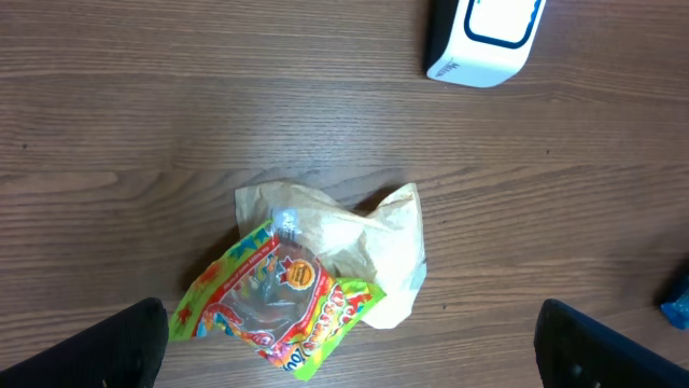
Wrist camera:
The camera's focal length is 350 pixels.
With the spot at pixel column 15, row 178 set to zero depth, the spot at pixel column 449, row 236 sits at 10.6 centimetres.
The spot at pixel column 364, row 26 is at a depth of 36.9 centimetres.
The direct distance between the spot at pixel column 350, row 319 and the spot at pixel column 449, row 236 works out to 15.8 centimetres.
